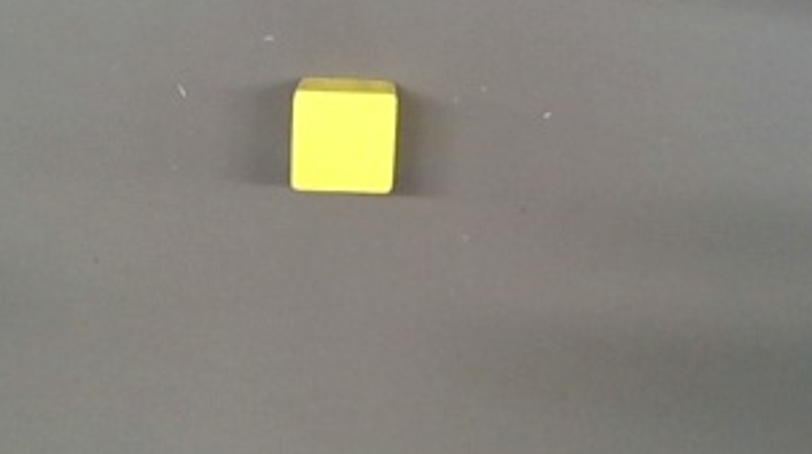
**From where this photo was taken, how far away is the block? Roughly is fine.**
50 cm

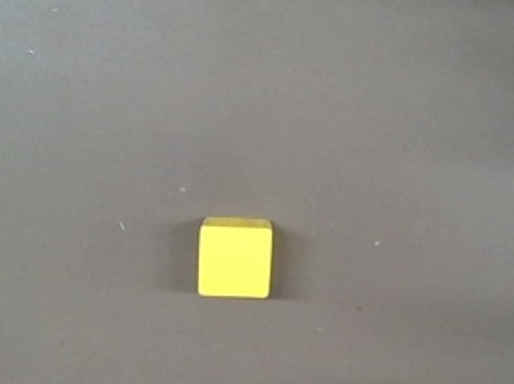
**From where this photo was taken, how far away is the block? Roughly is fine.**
50 cm

